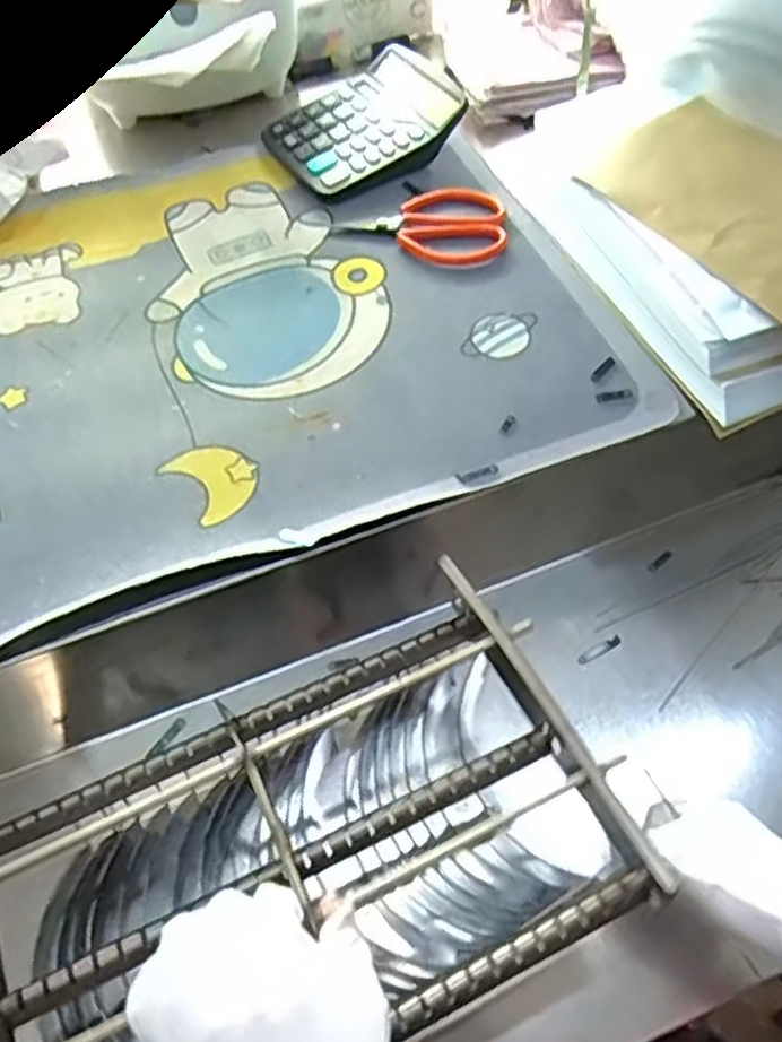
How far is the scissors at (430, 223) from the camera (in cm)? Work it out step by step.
Edge pixels: (331, 229), (506, 229)
Physical size parallel to the image plane ≈ 13.1 cm
Apparent size = 506 - 331 = 175 px
Focal length ≈ 810 px
Depth = focal length · physical size / apparent size = 810 · 13.1 / 175 = 60.6 cm
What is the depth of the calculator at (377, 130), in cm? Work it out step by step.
Edge pixels: (296, 180), (450, 77)
Physical size parallel to the image plane ≈ 15.0 cm
Apparent size = √((450 - 296)² + (180 - 77)²) = 185 px
Depth = focal length · physical size / apparent size = 810 · 15.0 / 185 = 65.7 cm
